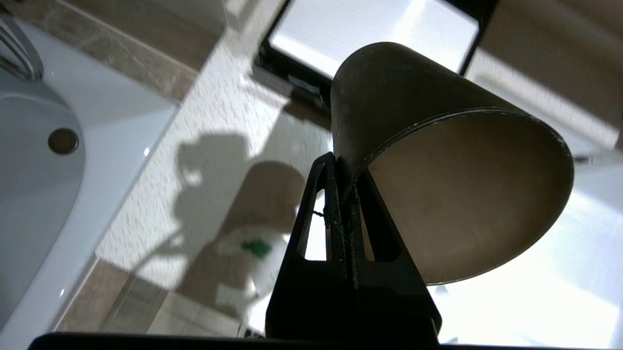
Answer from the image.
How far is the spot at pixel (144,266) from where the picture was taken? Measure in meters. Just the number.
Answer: 0.354
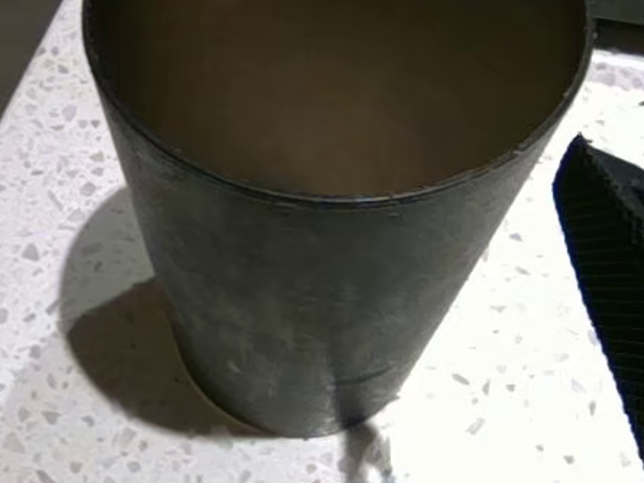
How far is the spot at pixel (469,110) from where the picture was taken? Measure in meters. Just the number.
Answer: 0.183
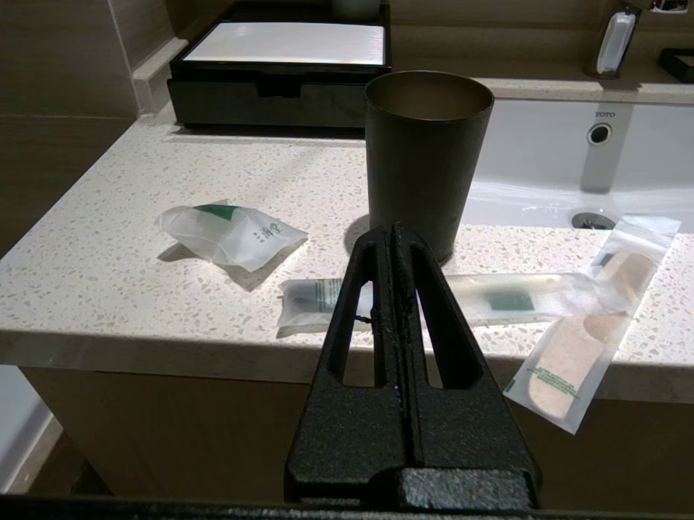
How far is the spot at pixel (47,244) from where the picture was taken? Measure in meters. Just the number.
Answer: 0.347
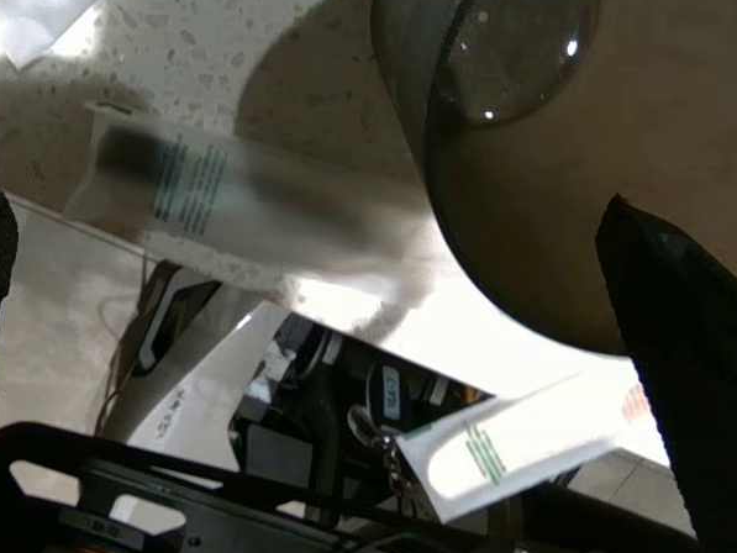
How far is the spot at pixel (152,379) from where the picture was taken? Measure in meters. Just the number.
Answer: 0.972
